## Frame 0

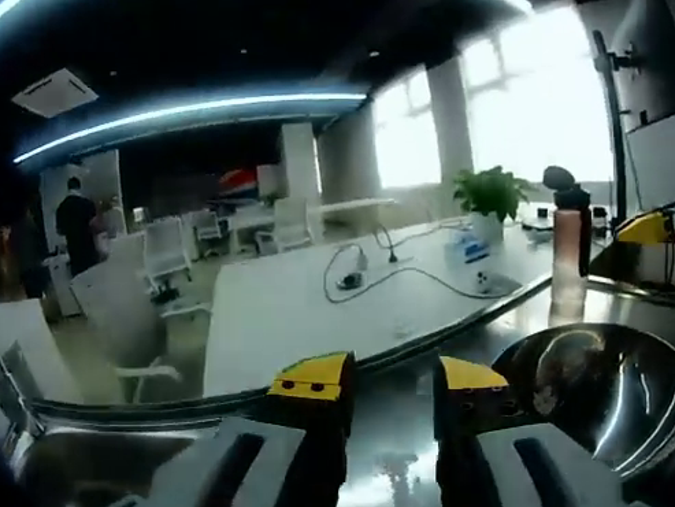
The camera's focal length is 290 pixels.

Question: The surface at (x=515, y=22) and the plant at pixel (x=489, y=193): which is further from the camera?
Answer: The surface at (x=515, y=22).

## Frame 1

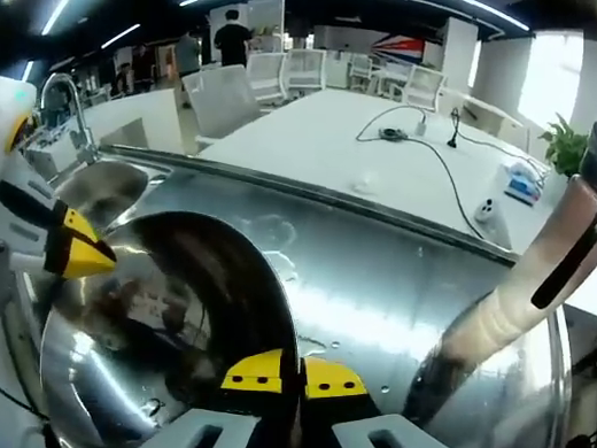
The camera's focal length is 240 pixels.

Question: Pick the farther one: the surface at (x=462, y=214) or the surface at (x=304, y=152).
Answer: The surface at (x=304, y=152).

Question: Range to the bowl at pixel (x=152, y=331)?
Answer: 0.14 meters.

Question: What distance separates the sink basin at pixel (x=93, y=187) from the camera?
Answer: 0.41 meters.

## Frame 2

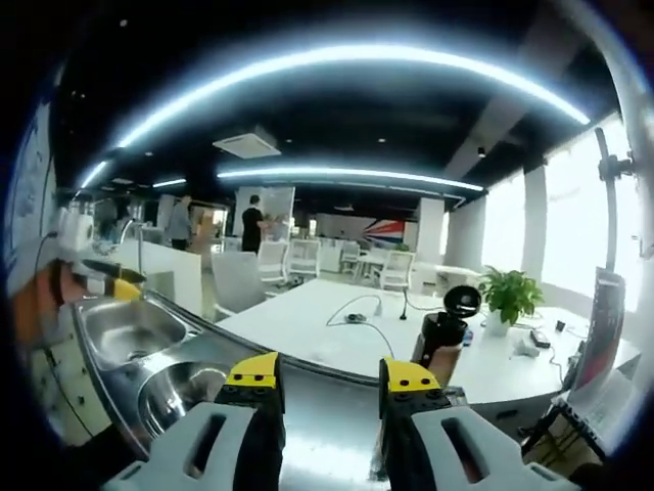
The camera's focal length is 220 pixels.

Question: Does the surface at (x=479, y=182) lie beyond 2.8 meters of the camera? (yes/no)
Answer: Yes.

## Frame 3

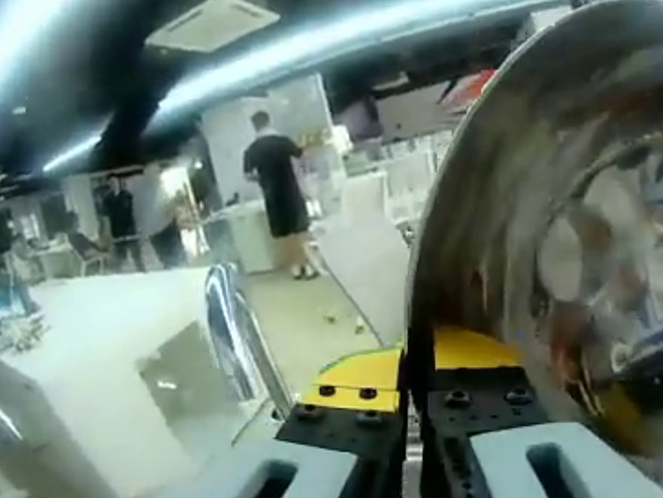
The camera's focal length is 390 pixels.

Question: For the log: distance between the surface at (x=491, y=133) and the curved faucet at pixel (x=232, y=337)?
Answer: 0.21 meters.

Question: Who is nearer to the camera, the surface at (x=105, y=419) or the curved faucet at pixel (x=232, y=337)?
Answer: The curved faucet at pixel (x=232, y=337).

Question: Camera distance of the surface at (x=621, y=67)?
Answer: 0.09 meters.

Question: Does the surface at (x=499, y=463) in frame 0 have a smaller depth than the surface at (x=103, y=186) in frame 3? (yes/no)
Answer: Yes.

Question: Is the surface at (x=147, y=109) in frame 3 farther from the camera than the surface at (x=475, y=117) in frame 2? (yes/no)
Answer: Yes.

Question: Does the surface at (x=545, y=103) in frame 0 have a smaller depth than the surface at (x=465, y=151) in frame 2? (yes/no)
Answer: Yes.

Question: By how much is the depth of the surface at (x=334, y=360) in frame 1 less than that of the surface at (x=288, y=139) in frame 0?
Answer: 5.25 meters.

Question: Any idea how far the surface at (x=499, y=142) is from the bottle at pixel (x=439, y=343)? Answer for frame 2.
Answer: 3.71 meters.

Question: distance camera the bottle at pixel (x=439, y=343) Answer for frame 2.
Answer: 0.26 meters.

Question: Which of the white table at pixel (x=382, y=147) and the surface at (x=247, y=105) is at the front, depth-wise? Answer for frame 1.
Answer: The white table at pixel (x=382, y=147).

